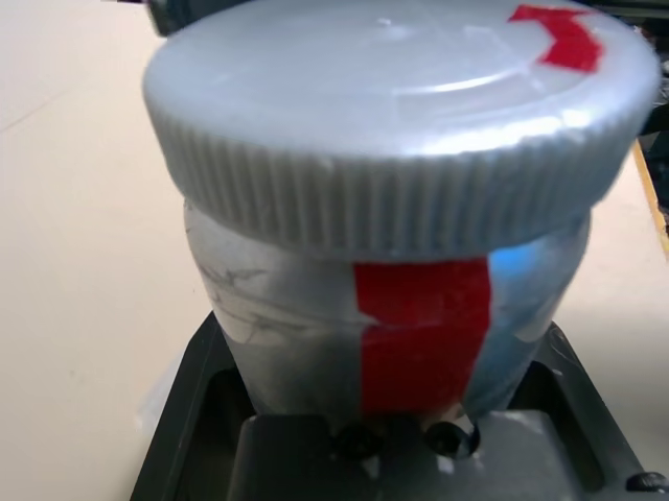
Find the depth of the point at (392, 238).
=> Estimated at 51mm.
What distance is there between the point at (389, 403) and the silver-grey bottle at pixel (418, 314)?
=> Around 17mm, point to point.
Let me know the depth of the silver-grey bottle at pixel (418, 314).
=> It's roughly 56mm from the lens.
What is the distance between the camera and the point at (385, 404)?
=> Its depth is about 64mm.
